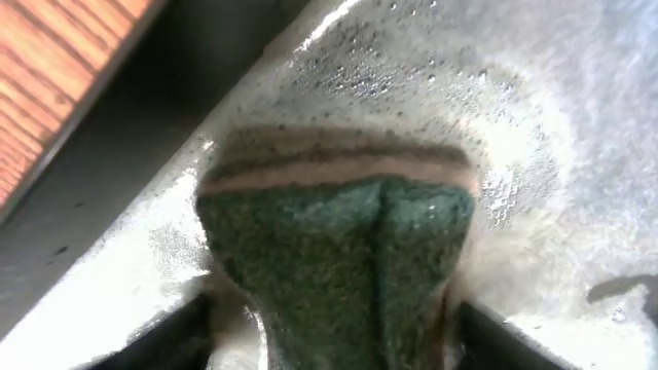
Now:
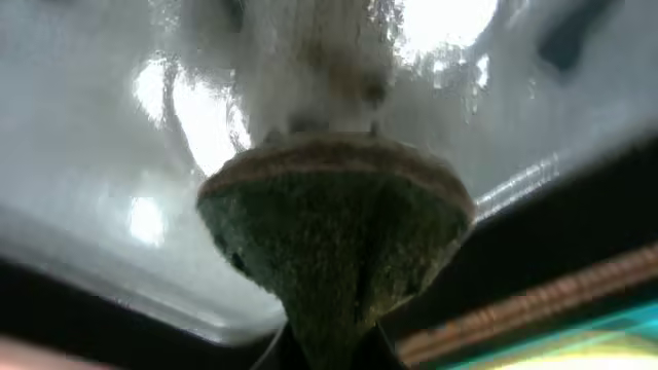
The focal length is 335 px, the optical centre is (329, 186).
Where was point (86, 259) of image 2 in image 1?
out of view
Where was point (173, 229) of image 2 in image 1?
out of view
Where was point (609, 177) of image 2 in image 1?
out of view
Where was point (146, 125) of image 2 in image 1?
out of view
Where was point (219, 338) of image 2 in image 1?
out of view
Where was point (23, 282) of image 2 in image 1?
out of view
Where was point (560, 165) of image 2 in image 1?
out of view
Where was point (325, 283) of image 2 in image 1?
moved
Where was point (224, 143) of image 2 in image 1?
out of view
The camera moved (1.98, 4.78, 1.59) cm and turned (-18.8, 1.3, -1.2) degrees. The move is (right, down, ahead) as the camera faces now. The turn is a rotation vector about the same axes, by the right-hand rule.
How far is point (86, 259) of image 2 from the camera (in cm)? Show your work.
In image 1: out of view, so can't triangulate
Depth: about 14.9 cm
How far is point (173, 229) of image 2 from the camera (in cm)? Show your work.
In image 1: out of view, so can't triangulate
Depth: about 13.5 cm
